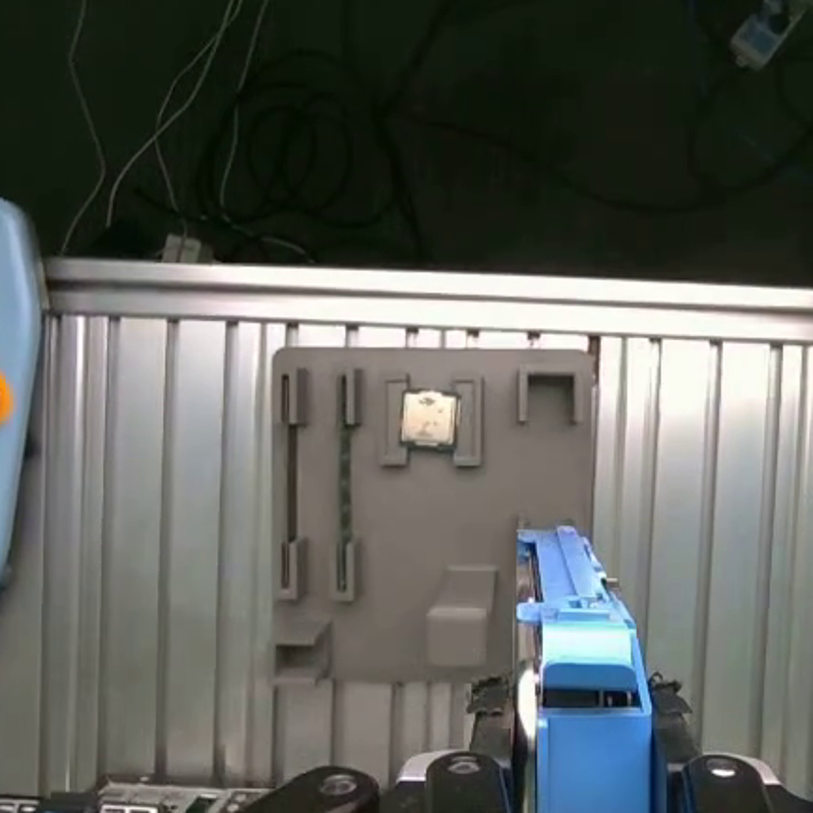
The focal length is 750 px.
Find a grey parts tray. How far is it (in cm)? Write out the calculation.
Location: (414, 455)
Edges: (432, 352), (432, 680)
Size in the image = 680 - 352 = 328 px
Actual size: about 21.3 cm
Depth = focal length * actual size / size in the image = 750 * 21.3 / 328 = 48.7 cm
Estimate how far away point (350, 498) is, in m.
0.474
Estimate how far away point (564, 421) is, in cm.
47.7
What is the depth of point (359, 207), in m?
1.300
